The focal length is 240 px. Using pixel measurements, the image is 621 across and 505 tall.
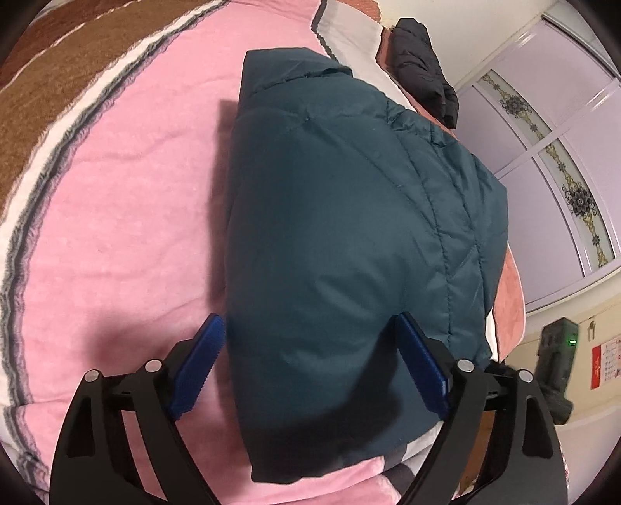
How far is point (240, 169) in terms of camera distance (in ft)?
0.433

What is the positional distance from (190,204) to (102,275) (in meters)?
0.085

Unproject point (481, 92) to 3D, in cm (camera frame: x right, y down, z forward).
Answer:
(126.7, -118.3, 108.8)

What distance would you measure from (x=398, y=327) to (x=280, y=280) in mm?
60

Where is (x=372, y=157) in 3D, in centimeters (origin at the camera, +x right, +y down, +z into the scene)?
(3.5, -5.2, 11.8)

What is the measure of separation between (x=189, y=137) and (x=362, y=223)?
18.2 centimetres

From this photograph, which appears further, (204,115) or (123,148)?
(204,115)

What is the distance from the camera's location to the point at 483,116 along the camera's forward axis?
1.128 meters

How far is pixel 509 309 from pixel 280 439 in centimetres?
63.2

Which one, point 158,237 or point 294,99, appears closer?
point 294,99

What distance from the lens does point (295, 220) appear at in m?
0.107

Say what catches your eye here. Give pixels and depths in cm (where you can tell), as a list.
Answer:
- wardrobe doors [543, 136]
- jacket [349, 253]: 10.4 cm
- black garment [422, 62]: 67.8 cm
- pink blanket [136, 194]: 14.5 cm

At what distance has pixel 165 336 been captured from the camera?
128mm

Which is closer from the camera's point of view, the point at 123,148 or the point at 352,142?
the point at 352,142

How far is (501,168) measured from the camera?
3.504 feet

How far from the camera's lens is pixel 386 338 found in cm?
10.7

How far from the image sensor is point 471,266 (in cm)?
13.3

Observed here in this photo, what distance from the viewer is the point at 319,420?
97 millimetres
